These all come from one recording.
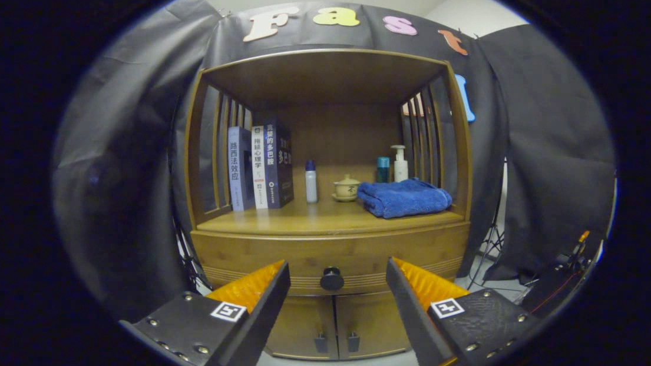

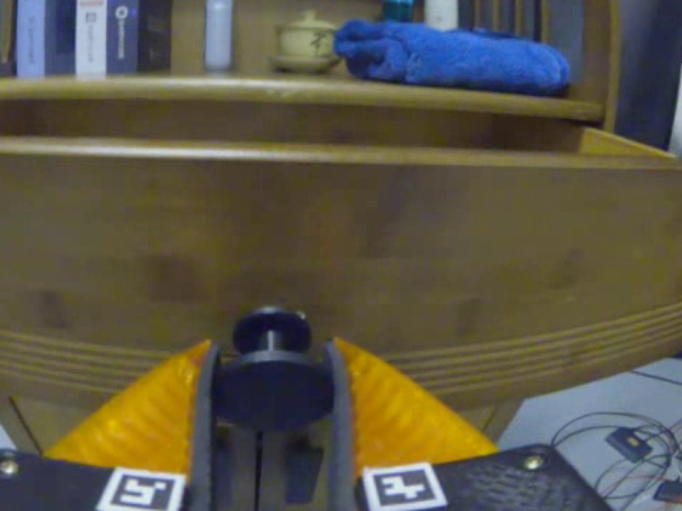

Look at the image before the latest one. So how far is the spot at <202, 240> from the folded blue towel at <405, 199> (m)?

approximately 0.391 m

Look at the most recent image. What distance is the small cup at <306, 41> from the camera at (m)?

approximately 0.458 m

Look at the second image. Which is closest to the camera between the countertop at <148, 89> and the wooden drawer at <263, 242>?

the wooden drawer

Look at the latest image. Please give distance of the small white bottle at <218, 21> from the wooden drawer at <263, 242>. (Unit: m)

approximately 0.424 m

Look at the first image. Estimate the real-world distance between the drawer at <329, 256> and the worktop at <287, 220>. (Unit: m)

approximately 0.123 m

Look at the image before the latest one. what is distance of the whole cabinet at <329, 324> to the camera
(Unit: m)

approximately 0.316 m

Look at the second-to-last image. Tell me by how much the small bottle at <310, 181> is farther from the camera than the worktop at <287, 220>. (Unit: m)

approximately 0.178 m

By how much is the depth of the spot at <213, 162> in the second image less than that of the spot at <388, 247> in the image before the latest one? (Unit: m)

0.152 m

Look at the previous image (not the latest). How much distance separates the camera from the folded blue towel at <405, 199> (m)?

approximately 0.338 m

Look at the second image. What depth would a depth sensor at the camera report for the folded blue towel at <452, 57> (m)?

approximately 0.312 m

